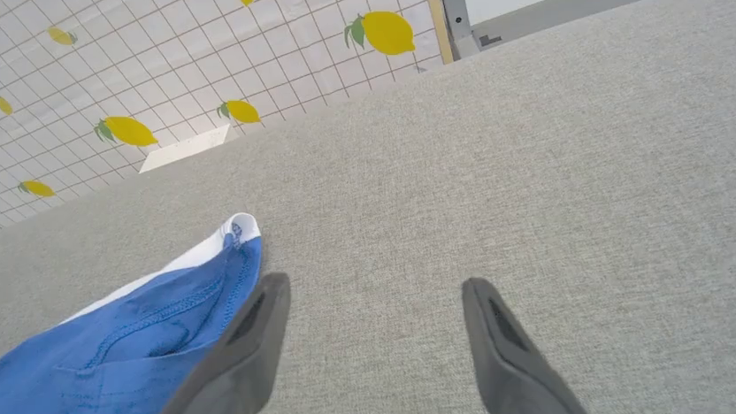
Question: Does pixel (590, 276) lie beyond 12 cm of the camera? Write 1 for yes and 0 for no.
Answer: 1

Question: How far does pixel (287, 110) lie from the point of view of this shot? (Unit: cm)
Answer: 91.8 cm.

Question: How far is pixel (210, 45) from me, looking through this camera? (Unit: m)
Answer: 0.827 m.

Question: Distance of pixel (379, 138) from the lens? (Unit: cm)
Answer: 31.4 cm.

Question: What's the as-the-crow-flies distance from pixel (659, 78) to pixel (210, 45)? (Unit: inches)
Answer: 30.0 in.

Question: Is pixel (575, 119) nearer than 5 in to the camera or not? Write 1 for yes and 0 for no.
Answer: 0

